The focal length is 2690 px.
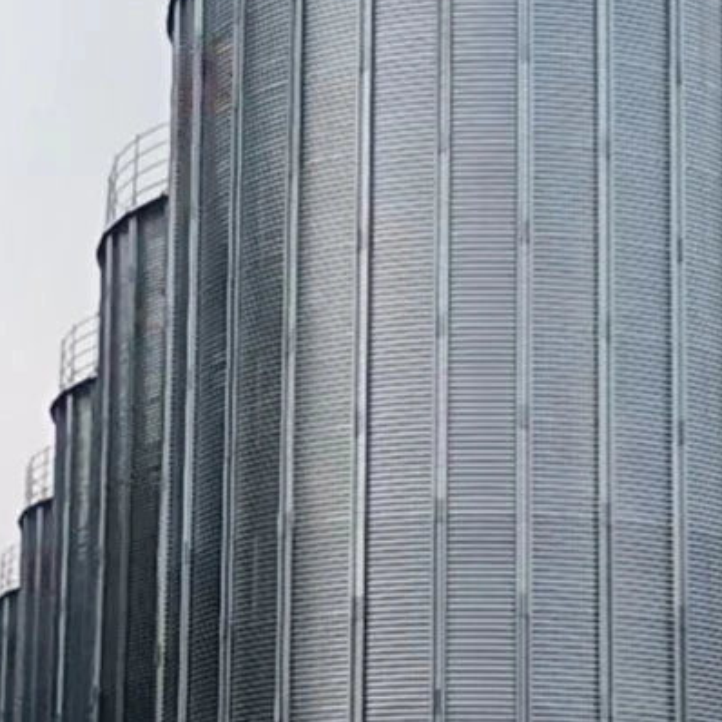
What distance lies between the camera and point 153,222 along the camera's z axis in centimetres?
4389

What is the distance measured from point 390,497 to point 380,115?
434 cm

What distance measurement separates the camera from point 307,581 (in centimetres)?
2898

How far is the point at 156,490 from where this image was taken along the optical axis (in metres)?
40.5

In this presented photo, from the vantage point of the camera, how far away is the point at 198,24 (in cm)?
3294

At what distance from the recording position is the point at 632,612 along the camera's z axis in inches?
1115

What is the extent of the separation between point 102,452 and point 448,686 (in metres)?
17.3

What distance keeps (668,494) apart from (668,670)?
1.90 m

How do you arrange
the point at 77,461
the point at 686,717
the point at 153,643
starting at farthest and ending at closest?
the point at 77,461 → the point at 153,643 → the point at 686,717

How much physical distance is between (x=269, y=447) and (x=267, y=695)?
2788mm

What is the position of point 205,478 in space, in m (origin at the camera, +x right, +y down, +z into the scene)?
(-1.80, 1.36, 31.16)

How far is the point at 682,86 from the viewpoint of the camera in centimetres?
3022

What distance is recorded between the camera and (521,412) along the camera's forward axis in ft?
93.8

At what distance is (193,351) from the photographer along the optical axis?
32052 mm

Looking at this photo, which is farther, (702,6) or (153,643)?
(153,643)

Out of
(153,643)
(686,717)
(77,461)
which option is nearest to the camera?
(686,717)

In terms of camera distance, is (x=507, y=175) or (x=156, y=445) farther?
(x=156, y=445)

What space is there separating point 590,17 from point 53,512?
27333 mm

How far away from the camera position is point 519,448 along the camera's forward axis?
93.5 ft

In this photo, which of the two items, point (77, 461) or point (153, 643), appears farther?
point (77, 461)

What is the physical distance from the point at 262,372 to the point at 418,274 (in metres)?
2.24

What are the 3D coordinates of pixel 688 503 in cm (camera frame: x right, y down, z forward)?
(352, 153, 2893)

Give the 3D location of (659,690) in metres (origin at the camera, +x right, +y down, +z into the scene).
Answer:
(3.14, 3.47, 28.28)
